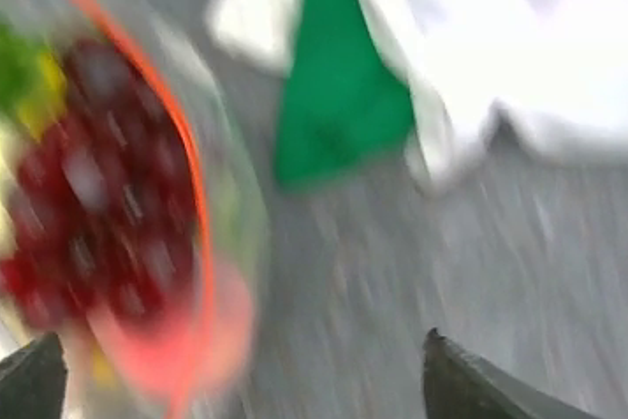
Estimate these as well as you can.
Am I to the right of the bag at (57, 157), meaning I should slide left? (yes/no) Yes.
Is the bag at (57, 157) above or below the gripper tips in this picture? Above.
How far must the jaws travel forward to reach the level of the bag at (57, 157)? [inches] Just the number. 4.2
